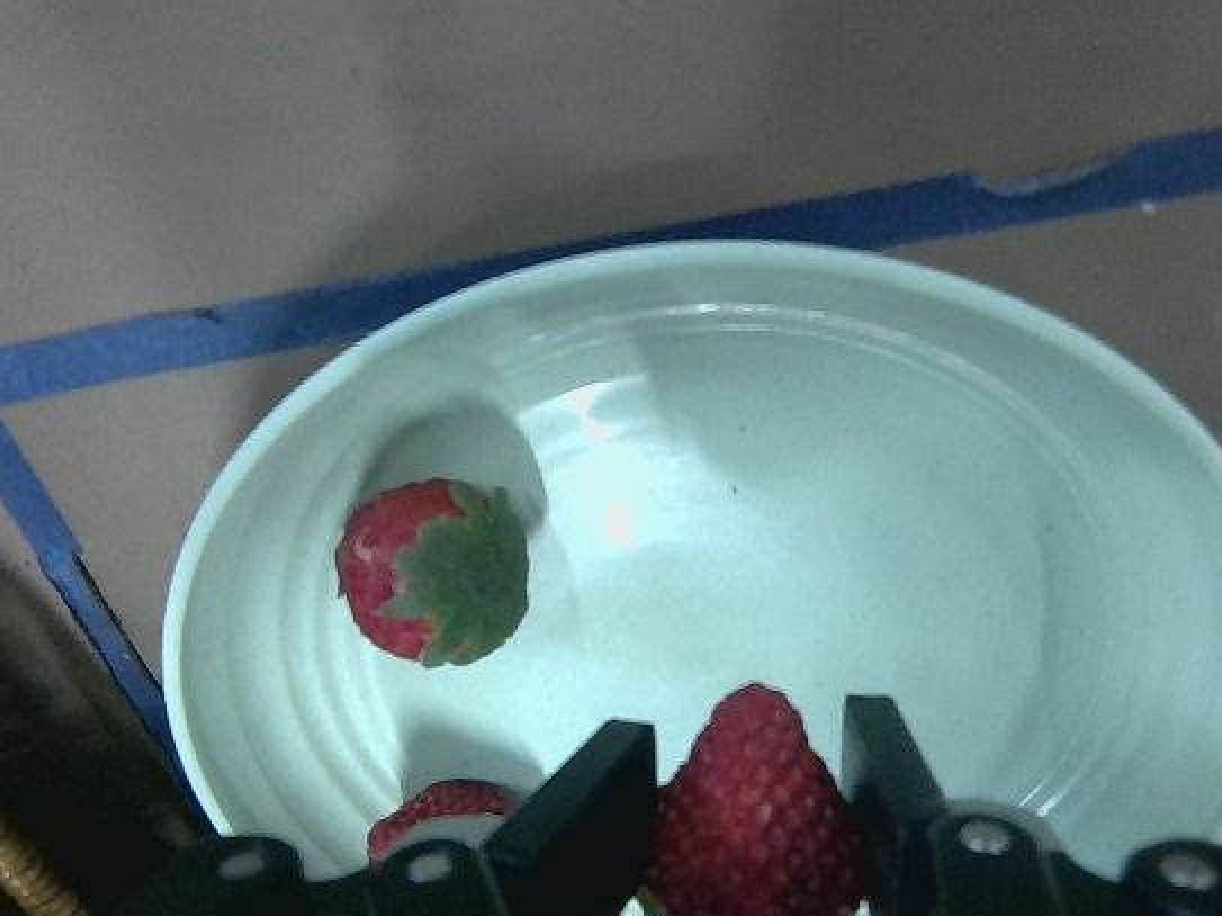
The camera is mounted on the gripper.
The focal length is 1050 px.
The span of the strawberry at pixel (430, 557) from edge to edge is 3.0 cm.
Looking through the camera, the strawberry at pixel (430, 557) is about 16.3 cm away.
